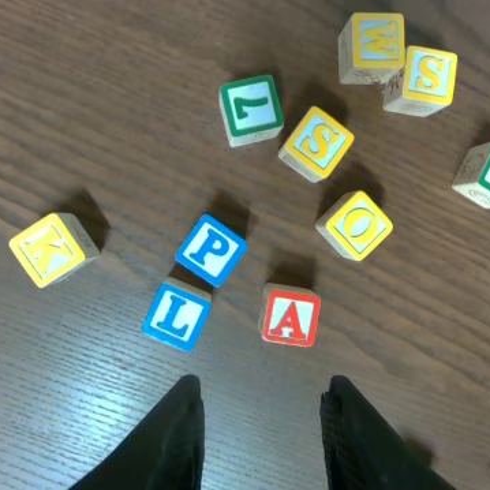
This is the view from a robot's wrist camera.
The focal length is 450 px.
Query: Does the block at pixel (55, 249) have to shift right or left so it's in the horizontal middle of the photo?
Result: Right
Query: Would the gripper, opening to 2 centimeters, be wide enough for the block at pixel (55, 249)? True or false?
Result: False
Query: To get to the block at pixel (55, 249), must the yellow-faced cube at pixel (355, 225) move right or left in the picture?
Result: Left
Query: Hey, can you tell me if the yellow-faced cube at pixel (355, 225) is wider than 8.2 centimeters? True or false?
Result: False
